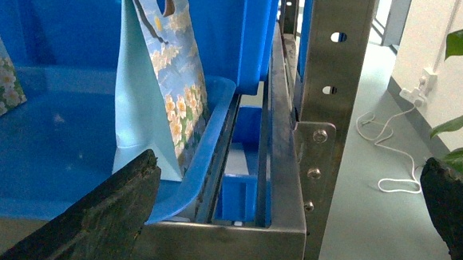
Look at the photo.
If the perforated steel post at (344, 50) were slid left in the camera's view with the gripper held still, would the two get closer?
yes
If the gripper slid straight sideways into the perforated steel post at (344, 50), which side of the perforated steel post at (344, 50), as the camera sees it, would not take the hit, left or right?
right
